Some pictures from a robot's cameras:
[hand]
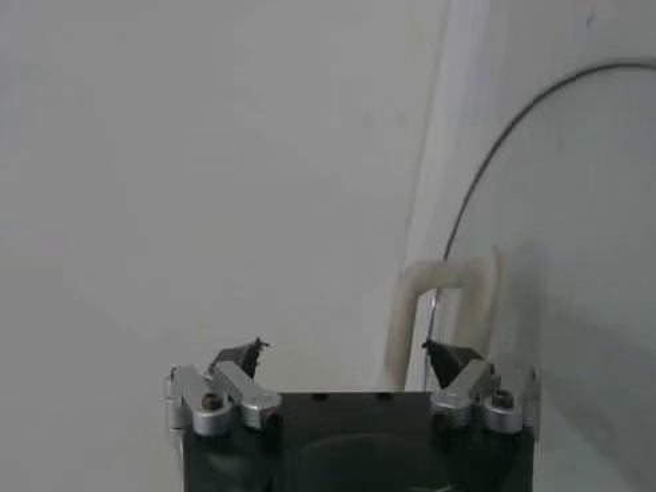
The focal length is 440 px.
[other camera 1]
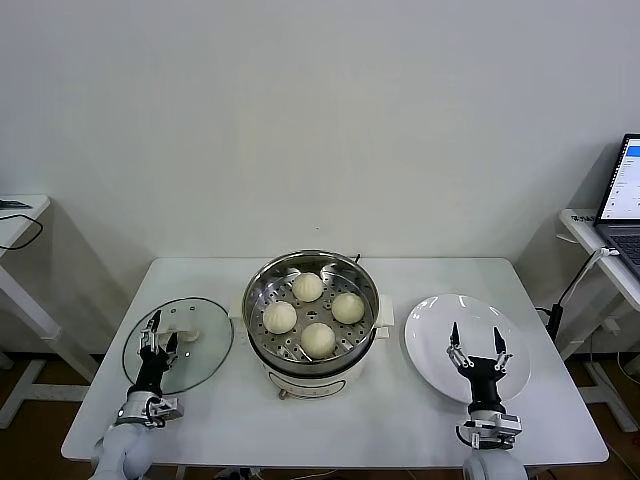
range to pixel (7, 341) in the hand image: 20 inches.
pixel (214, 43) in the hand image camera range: 18 inches.
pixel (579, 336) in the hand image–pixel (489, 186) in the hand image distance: 6 inches.
